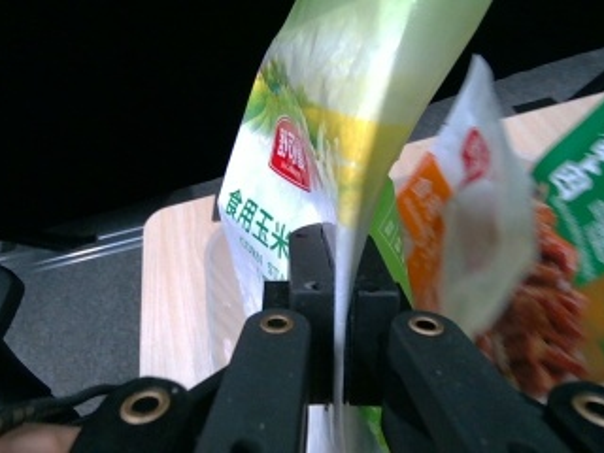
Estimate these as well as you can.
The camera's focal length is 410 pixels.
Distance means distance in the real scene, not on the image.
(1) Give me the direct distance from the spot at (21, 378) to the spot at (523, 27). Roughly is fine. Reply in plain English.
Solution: From the spot at (21, 378) to the spot at (523, 27) it is 51 in.
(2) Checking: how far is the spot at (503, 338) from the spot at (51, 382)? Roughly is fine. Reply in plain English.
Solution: Measured in 3D, the distance from the spot at (503, 338) to the spot at (51, 382) is 44 in.
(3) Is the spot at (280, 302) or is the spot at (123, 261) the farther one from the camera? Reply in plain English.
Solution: Measured from the camera, the farther of the spot at (280, 302) and the spot at (123, 261) is the spot at (123, 261).
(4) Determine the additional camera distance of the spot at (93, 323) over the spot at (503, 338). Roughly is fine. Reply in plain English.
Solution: The camera's distance to the spot at (93, 323) is greater than its distance to the spot at (503, 338) by 33 in.
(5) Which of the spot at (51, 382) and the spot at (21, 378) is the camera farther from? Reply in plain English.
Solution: Between the spot at (51, 382) and the spot at (21, 378), the greater distance from the camera belongs to the spot at (51, 382).
